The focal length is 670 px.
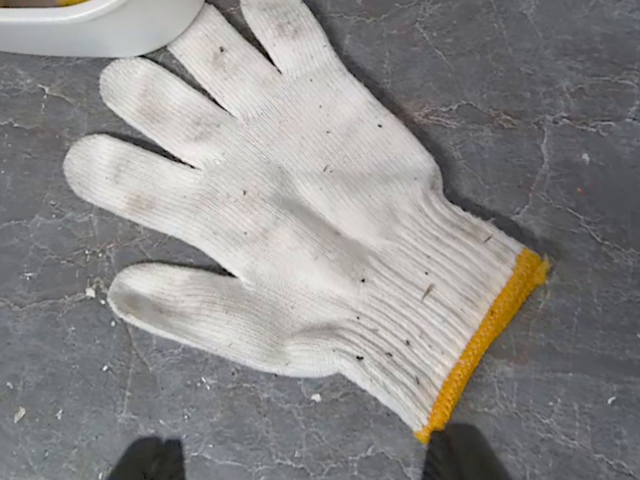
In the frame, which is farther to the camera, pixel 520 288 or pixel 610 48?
pixel 610 48

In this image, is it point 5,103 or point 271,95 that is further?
point 5,103

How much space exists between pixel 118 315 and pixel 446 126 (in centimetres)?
16.0

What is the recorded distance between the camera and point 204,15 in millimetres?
311

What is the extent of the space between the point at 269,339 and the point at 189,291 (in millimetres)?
41

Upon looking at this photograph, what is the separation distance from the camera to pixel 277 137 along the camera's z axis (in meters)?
0.300

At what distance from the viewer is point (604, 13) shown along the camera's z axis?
288 millimetres

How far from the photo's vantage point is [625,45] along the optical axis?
0.284 metres

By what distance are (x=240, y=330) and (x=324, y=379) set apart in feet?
0.128

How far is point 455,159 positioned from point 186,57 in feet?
0.439

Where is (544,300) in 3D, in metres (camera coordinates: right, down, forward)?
(0.088, 0.020, 0.275)

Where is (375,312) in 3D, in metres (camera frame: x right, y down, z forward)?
(0.021, 0.024, 0.275)

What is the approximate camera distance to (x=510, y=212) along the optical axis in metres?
0.282

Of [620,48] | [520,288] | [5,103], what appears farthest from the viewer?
[5,103]

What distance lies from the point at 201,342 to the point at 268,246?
0.045 metres

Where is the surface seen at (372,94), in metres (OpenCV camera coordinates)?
(0.023, -0.062, 0.295)

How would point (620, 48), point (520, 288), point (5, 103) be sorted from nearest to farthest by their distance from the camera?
point (520, 288)
point (620, 48)
point (5, 103)

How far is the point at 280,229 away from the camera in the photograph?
0.286 meters

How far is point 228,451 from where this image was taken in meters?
0.286

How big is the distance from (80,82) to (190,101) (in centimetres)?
6.5

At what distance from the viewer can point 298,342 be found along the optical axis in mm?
276

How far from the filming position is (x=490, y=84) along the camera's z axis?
29.2cm
